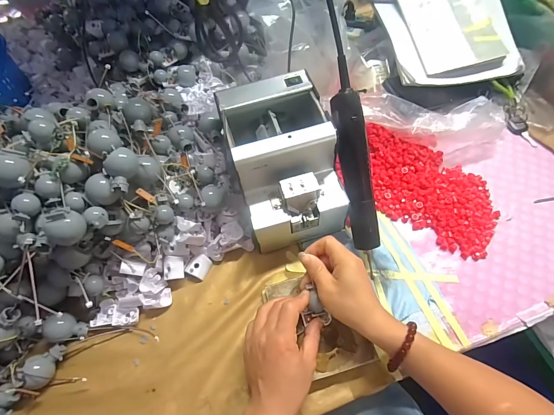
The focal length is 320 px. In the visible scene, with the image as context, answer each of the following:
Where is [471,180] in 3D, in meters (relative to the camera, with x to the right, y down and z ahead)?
(0.298, -0.042, 0.491)

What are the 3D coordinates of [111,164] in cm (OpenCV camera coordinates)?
(-18.6, -4.9, 35.9)

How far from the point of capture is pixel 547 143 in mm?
540

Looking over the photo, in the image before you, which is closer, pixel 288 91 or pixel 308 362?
pixel 308 362

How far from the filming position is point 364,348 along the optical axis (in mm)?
358

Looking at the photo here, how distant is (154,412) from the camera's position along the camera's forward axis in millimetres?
361

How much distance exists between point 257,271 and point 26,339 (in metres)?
0.295

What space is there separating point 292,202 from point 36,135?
11.70 inches

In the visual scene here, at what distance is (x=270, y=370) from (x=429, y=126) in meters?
0.407

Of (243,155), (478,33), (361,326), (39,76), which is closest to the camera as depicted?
(361,326)

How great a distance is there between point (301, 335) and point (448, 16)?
619 mm

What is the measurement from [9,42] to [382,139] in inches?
32.71

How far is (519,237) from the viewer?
450 mm

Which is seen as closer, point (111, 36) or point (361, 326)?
point (361, 326)

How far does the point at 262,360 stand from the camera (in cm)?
31.9

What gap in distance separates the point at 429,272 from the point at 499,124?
273 mm

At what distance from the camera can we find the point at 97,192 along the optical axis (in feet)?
1.195

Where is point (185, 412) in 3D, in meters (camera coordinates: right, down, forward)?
(-0.103, 0.232, 0.359)

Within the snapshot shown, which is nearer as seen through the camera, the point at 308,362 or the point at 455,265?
the point at 308,362

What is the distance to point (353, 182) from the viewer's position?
407 millimetres

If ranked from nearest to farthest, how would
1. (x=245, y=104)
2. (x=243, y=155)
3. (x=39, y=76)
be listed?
(x=243, y=155), (x=245, y=104), (x=39, y=76)

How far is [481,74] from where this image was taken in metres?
0.573

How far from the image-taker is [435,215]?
0.456 metres
